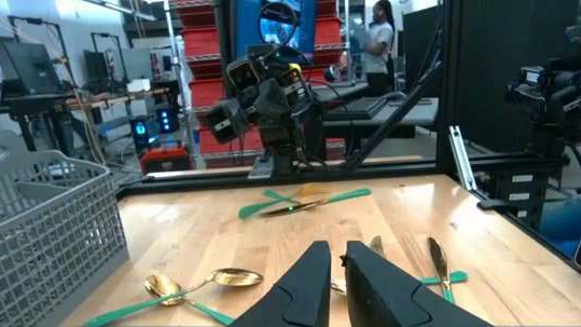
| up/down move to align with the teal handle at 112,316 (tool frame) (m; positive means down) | 0.200 |
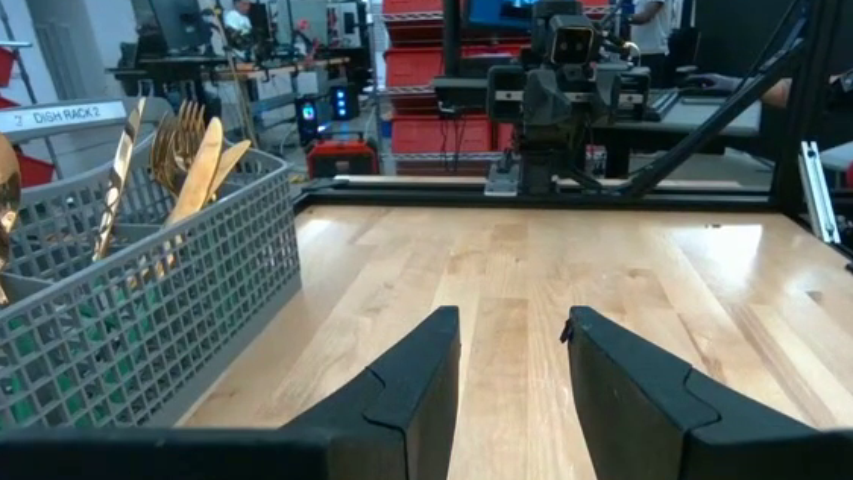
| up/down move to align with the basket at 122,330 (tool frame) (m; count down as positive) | 0.088 |
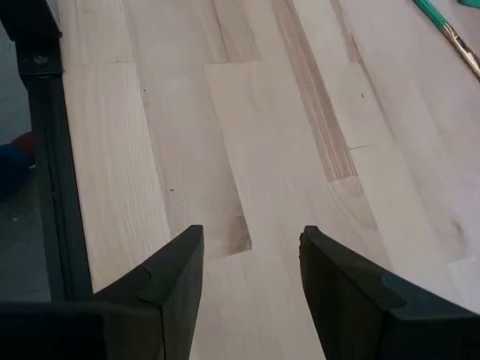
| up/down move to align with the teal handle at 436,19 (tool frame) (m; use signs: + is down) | -0.094 |
